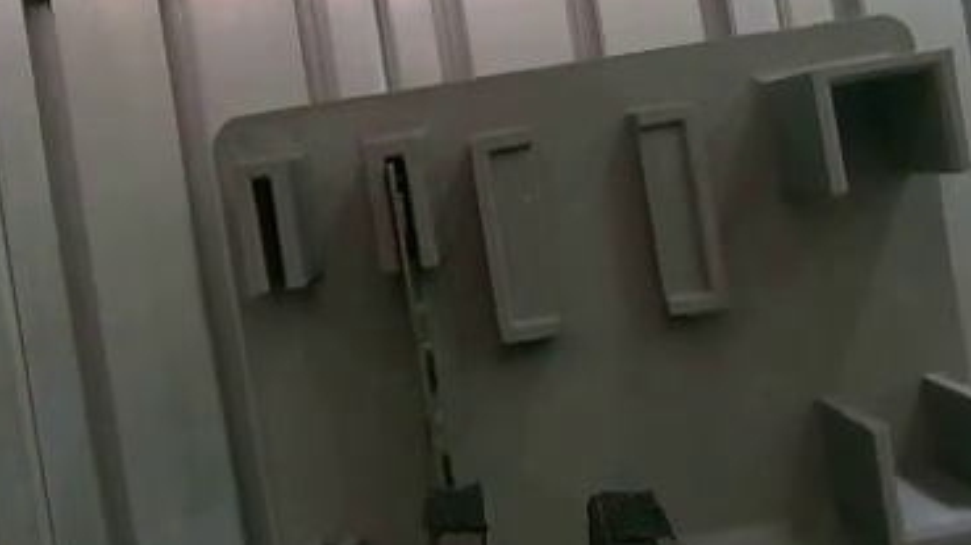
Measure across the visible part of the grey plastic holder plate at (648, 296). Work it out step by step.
True size ≈ 20.6 cm
Edge pixels: (260, 454), (961, 340)
Size in the image = √((961 - 260)² + (454 - 340)²) = 710 px
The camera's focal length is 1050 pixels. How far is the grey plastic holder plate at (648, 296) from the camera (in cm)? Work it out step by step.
Distance = focal length × true size / size in the image = 1050 × 20.6 / 710 = 30.5 cm
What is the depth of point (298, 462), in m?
0.297
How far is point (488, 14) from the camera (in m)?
0.309
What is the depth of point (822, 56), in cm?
30.4
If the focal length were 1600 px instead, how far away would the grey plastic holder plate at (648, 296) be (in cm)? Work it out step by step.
Distance = focal length × true size / size in the image = 1600 × 20.6 / 710 = 46.4 cm
